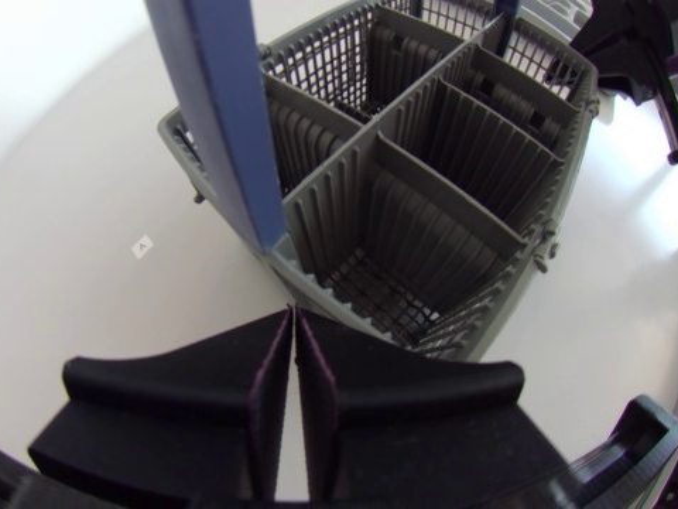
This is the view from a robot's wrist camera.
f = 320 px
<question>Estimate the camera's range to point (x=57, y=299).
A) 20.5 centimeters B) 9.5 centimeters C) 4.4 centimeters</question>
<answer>A</answer>
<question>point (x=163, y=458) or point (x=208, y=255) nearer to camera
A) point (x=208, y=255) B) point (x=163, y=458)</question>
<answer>B</answer>
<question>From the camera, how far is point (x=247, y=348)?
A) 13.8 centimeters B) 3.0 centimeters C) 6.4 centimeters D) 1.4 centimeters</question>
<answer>C</answer>
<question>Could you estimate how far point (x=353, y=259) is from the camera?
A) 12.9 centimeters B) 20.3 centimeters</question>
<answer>B</answer>
